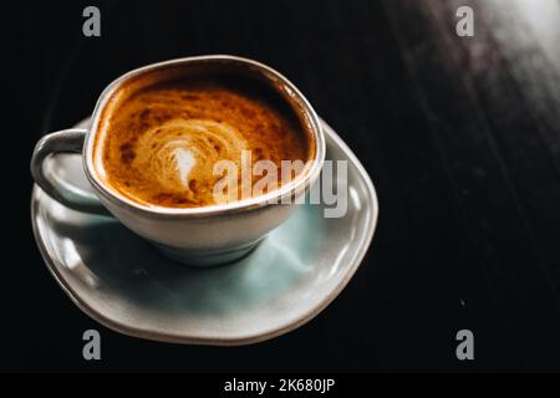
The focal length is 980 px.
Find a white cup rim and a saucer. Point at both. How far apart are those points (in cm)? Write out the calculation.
White cup rim: at (209, 209), depth ~ 37.5 cm
Saucer: at (205, 292), depth ~ 40.6 cm
Difference across the image ~ 3.5 cm
Depth difference = 40.6 - 37.5 = 3.1 cm
Total distance = sqrt(difference across the image**2 + depth difference**2) = sqrt(3.5**2 + 3.1**2) = 4.7 cm
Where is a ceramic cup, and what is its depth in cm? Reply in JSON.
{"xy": [183, 223], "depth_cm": 37.8}
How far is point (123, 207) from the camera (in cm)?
38.2
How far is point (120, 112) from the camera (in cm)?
42.9
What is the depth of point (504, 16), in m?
0.547
